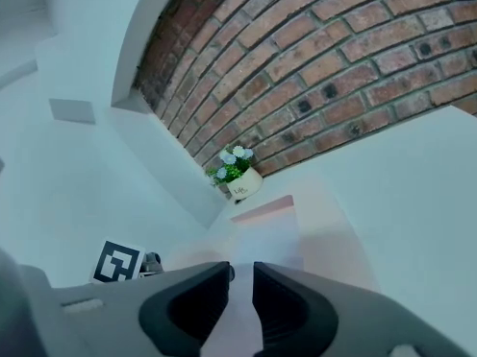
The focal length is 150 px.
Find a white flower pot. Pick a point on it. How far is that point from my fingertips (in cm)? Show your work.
Where the fingertips would meet: pixel (233, 260), depth ~ 10.7 cm
White flower pot: pixel (244, 186), depth ~ 48.4 cm
Forward = object depth - fingertip depth = 48.4 - 10.7 = 37.7 cm
Right of the fingertips ~ 1.6 cm
Down from the fingertips ~ -7.1 cm
Distance = sqrt(forward**2 + right**2 + down**2) = sqrt(37.7**2 + 1.6**2 + (-7.1)**2) = 38.4 cm
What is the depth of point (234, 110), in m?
0.427
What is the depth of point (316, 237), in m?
0.148
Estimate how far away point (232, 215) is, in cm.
35.0
